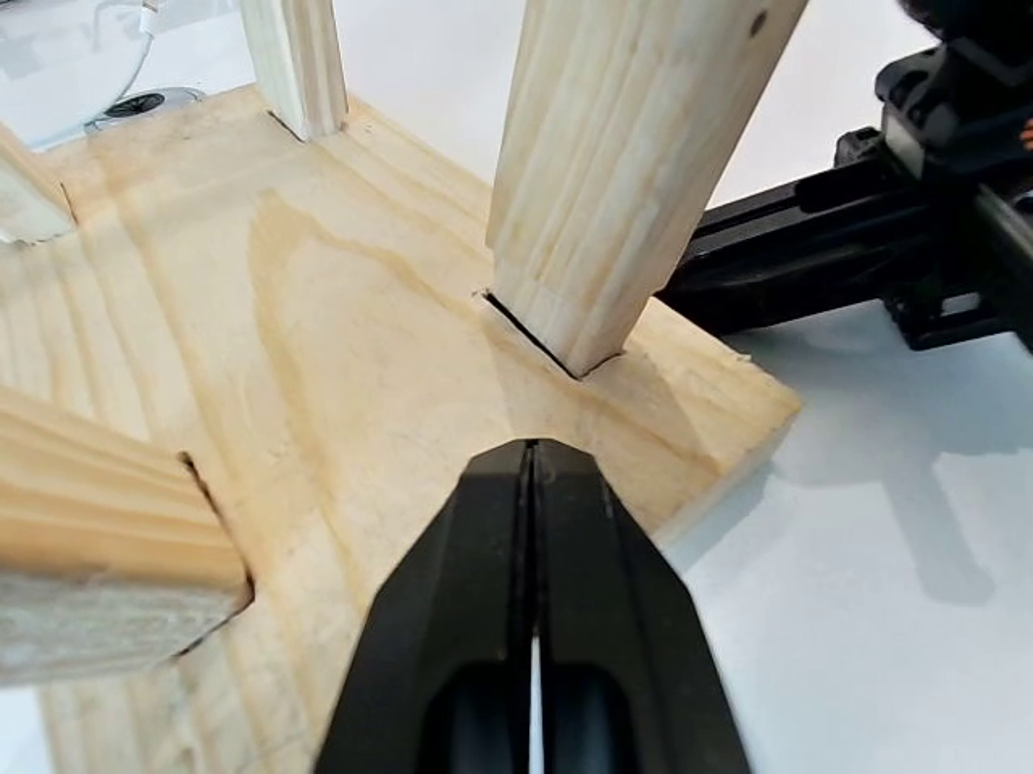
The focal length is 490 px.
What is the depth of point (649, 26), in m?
0.07
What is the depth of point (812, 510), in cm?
13.0
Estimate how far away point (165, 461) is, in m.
0.10
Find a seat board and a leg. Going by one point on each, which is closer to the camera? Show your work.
Seat board: pixel (347, 308), depth ≈ 13.9 cm
Leg: pixel (622, 179), depth ≈ 8.6 cm
Depths: 8.6 < 13.9
Answer: leg
